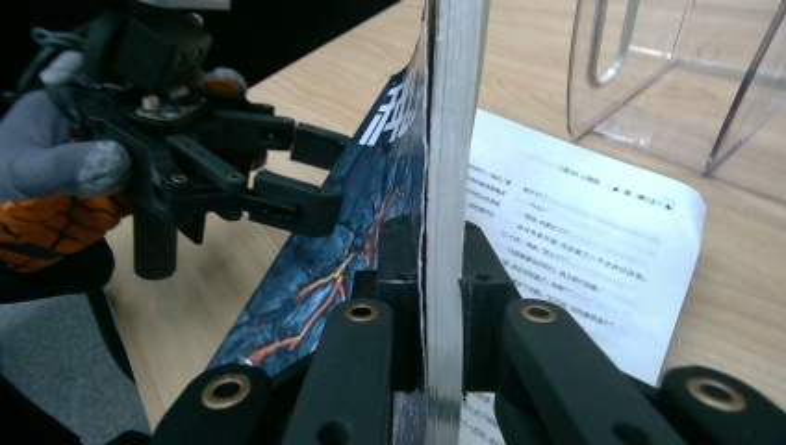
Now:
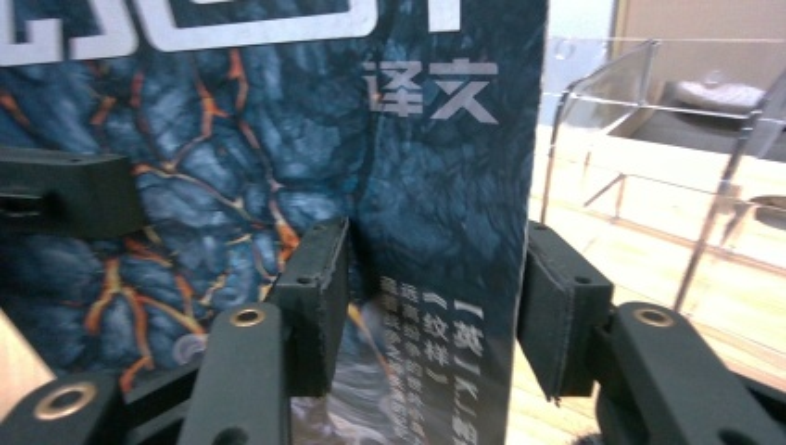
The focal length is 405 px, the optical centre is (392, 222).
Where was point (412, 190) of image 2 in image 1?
moved
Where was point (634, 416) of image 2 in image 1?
on the gripper
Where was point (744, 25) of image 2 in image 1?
out of view
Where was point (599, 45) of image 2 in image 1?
out of view
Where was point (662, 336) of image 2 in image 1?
on the gripper
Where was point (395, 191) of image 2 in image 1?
moved
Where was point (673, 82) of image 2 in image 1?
out of view
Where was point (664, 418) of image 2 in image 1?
on the gripper
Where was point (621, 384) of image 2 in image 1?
on the gripper
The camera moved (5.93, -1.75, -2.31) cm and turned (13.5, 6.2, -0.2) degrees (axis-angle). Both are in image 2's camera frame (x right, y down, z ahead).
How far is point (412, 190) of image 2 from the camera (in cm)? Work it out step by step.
In image 1: it moved, so can't triangulate
Depth ≈ 8.6 cm
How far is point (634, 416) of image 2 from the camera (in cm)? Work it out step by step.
In image 1: it moves with the camera, so can't triangulate
Depth ≈ 6.3 cm
